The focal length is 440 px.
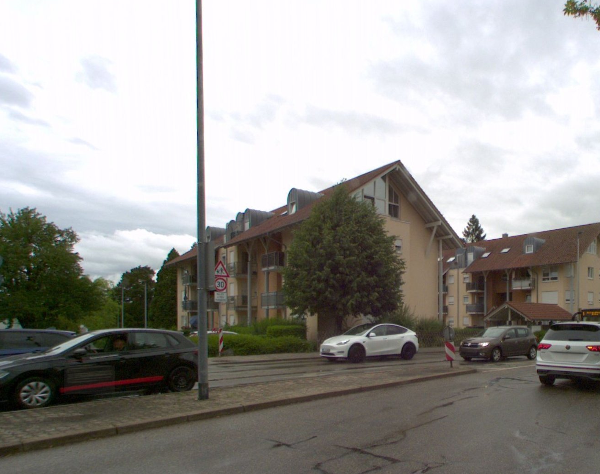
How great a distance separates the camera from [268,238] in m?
35.8

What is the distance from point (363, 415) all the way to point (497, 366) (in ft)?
32.4

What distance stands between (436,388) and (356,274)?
545 inches

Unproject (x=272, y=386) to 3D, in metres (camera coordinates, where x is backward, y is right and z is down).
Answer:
(-9.74, -0.59, 3.24)

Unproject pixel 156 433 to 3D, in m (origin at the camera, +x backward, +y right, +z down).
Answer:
(-6.09, -1.90, 2.61)

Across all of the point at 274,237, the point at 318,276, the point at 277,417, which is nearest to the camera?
the point at 277,417

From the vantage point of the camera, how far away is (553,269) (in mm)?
44895

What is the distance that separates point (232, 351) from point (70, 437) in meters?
14.5

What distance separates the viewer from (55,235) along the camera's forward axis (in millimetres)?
39472

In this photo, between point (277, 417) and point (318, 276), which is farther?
point (318, 276)

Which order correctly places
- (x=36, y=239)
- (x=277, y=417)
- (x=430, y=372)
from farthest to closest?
(x=36, y=239)
(x=430, y=372)
(x=277, y=417)

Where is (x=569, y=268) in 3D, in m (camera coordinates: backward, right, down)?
(-43.45, 28.89, 2.88)

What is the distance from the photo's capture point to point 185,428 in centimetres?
633

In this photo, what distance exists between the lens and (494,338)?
55.5ft

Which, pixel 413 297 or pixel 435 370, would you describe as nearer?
pixel 435 370

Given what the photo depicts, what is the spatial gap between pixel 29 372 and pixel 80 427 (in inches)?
125

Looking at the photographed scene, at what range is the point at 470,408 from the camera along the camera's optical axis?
7066 mm

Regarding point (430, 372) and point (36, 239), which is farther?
point (36, 239)

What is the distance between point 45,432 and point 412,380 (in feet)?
25.2

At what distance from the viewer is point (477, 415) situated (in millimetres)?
6615

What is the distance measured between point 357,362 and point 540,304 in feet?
92.6

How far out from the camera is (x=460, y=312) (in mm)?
55030

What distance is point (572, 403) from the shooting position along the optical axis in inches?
292
